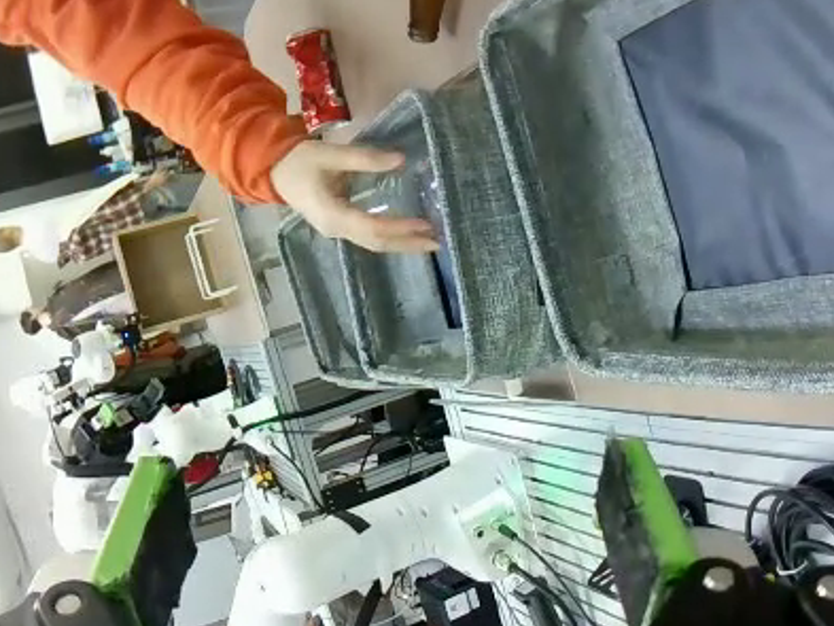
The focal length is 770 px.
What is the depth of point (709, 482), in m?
0.677
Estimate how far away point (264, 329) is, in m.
2.426
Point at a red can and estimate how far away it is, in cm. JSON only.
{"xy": [317, 75], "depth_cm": 89.6}
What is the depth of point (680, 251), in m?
0.448
